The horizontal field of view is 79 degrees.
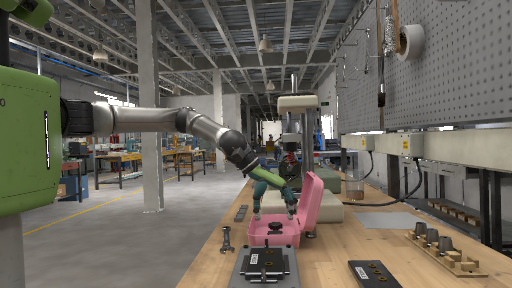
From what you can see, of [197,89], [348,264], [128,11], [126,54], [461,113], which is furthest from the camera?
[197,89]

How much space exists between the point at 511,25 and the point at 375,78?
867 millimetres

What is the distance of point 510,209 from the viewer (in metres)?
3.252

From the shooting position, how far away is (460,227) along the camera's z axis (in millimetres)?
3102

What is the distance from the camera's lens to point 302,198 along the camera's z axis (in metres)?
0.973

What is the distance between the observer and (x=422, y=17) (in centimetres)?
100.4

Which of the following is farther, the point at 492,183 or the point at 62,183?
the point at 62,183

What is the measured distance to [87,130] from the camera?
0.848 m

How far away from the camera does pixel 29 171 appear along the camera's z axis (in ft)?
2.127

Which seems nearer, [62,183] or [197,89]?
[62,183]

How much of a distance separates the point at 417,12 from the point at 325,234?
0.795 m

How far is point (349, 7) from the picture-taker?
771.3 cm

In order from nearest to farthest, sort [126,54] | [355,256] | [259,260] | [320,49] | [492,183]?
[259,260]
[355,256]
[492,183]
[126,54]
[320,49]

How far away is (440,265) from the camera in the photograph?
0.658 m

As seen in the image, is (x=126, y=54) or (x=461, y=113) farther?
(x=126, y=54)

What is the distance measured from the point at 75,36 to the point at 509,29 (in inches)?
392.66

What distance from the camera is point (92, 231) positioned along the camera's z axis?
13.698 feet

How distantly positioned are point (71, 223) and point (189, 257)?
2.618 meters

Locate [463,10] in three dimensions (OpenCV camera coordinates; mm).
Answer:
(529, -341, 787)

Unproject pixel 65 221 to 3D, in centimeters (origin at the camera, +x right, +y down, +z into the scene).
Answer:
(-295.6, 120.2, 478.9)

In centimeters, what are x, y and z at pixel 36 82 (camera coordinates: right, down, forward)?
(-48.1, -13.5, 67.6)

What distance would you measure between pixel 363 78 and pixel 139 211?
468.5 centimetres

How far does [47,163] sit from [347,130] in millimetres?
1805
